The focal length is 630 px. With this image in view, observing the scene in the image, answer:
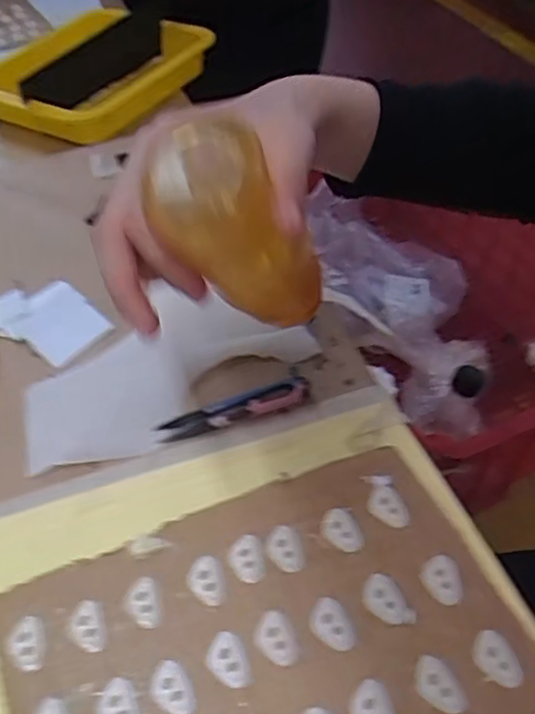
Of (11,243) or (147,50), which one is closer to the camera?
(11,243)

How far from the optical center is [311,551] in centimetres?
32.7

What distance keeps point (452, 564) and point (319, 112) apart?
23.7 centimetres

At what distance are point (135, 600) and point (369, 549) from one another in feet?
0.409

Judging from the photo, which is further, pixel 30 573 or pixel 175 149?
pixel 30 573

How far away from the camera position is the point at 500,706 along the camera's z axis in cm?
27.9

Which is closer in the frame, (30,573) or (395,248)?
(30,573)

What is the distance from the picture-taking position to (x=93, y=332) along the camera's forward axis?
439 mm

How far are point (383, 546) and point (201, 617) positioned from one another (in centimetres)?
10.3

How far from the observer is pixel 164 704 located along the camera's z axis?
27.4 centimetres

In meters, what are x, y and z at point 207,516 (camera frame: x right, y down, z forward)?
(-0.034, 0.090, 0.341)

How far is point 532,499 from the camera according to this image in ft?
3.776

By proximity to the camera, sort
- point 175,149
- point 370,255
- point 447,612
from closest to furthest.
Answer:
point 175,149, point 447,612, point 370,255

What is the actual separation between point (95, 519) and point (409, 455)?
18.8 centimetres

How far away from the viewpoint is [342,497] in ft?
1.153

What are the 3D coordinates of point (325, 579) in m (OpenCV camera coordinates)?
(0.029, 0.116, 0.317)

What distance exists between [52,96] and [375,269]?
19.76 inches

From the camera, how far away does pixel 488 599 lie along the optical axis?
31.4cm

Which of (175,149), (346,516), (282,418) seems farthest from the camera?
(282,418)

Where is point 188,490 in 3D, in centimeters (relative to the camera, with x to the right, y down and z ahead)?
(-4.6, 7.8, 35.3)

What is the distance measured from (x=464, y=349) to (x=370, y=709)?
654 mm

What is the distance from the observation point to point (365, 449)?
0.378 meters

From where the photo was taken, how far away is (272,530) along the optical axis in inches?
13.19
